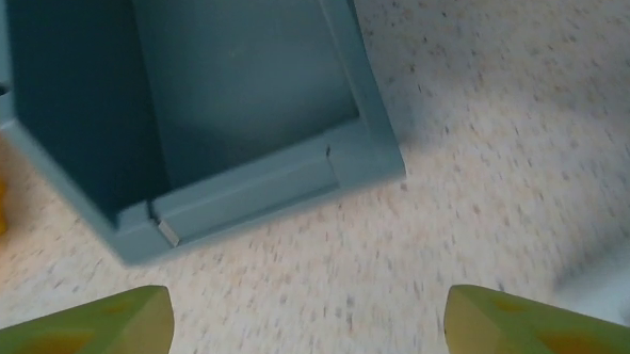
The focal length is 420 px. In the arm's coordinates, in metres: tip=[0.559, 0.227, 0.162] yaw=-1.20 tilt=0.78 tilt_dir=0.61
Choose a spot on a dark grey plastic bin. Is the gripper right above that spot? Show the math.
Dark grey plastic bin: at (236, 61)
Spot straight below the gripper: (369, 288)
Offset right in the picture ≈ -0.080 m
Offset up in the picture ≈ 0.145 m
Picture right, in the arm's axes = (cos(yaw), sin(yaw)) = (cos(-1.20), sin(-1.20)) = (0.362, -0.932)
Picture up, in the arm's axes = (-sin(yaw), cos(yaw)) = (0.932, 0.362)
Move = offset right × picture right + offset up × picture up = -0.080 × (0.362, -0.932) + 0.145 × (0.932, 0.362) = (0.106, 0.127) m
Target = tip + move = (0.559, 0.227) + (0.106, 0.127) = (0.665, 0.354) m
Distance to move = √(0.106² + 0.127²) = 0.165 m
Lined up (within 0.02 m)? 0.165 ≥ 0.02, so no
